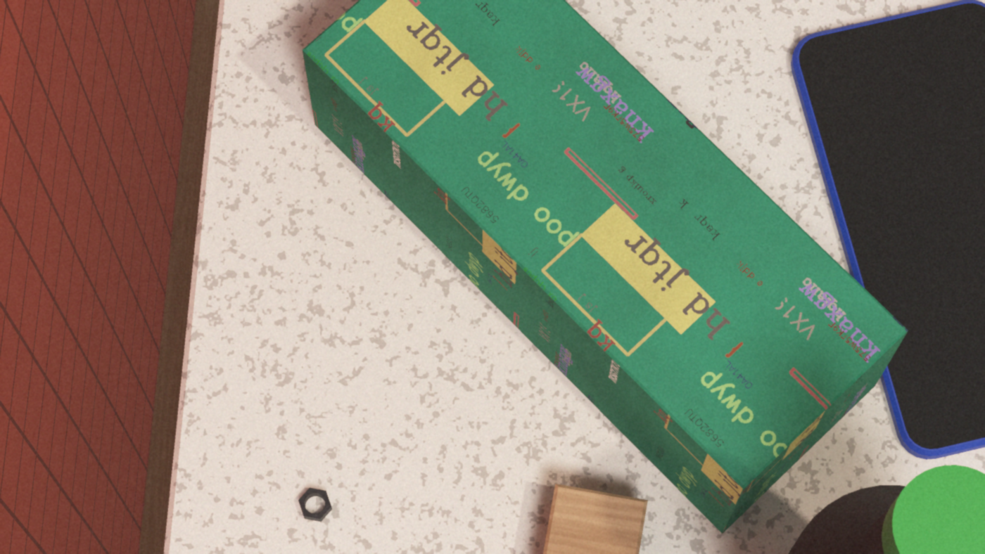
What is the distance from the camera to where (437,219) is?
33.81 inches

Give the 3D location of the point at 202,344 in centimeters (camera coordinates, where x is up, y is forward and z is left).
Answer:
(-2.3, 88.1, 9.6)

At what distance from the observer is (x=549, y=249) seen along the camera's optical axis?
2.680ft

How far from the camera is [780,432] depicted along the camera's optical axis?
801 millimetres

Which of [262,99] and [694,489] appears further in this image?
[262,99]

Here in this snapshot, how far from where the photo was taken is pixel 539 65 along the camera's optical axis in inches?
32.84

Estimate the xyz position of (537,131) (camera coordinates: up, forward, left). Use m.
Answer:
(0.046, 0.828, -0.014)

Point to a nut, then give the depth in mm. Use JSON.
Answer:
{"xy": [309, 495], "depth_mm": 863}

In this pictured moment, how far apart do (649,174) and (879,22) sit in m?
0.130

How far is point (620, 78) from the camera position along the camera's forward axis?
833 millimetres

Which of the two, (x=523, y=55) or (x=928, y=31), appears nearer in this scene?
(x=523, y=55)

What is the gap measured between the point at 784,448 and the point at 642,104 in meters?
0.118

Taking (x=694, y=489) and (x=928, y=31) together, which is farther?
(x=928, y=31)

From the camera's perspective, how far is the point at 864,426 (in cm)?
87.5

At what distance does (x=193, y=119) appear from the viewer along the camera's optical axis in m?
1.847

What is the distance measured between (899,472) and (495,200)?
16.7cm

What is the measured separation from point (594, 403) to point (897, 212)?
12.1 cm

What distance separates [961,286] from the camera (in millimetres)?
881
